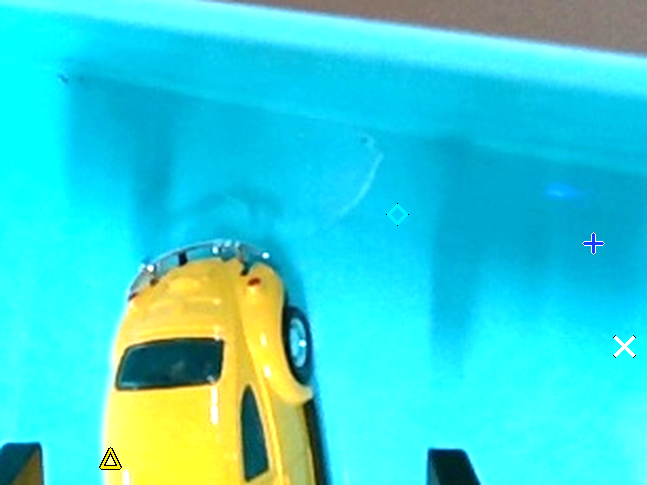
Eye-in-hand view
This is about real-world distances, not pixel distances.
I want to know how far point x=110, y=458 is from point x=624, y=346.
Point x=624, y=346 lies at a distance from point x=110, y=458 of about 12.0 centimetres.

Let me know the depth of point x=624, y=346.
Measured from the camera, point x=624, y=346 is 18.9 centimetres away.

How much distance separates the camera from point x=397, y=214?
In this image, the depth of point x=397, y=214 is roughly 20.2 centimetres.

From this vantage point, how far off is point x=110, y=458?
The estimated depth of point x=110, y=458 from the camera is 18.8 centimetres.

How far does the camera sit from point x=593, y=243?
As far as I can tell, point x=593, y=243 is 18.9 centimetres from the camera.

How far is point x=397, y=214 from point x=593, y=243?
Between point x=397, y=214 and point x=593, y=243, the distance is 4.6 centimetres.

